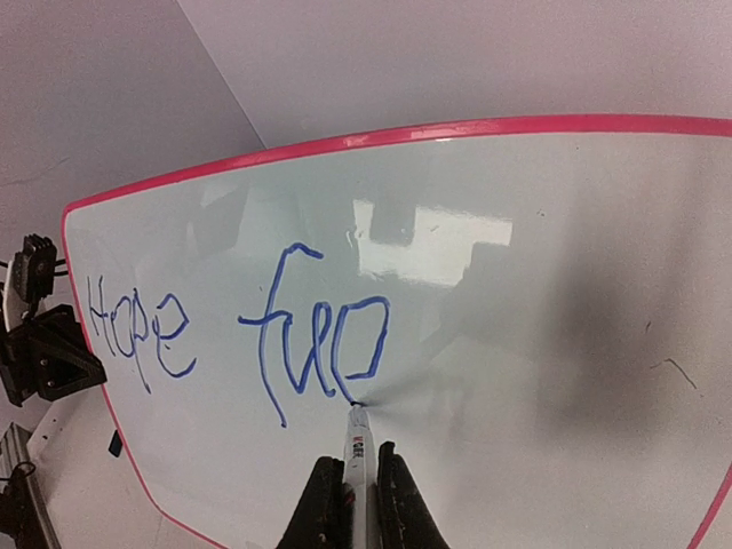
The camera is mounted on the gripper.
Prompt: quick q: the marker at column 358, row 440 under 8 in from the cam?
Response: yes

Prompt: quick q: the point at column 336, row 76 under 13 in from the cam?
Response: no

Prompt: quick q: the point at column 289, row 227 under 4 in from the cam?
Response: no

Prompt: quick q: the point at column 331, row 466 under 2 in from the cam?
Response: no

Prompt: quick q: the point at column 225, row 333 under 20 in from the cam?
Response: yes

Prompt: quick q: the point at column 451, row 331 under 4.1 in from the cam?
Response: no

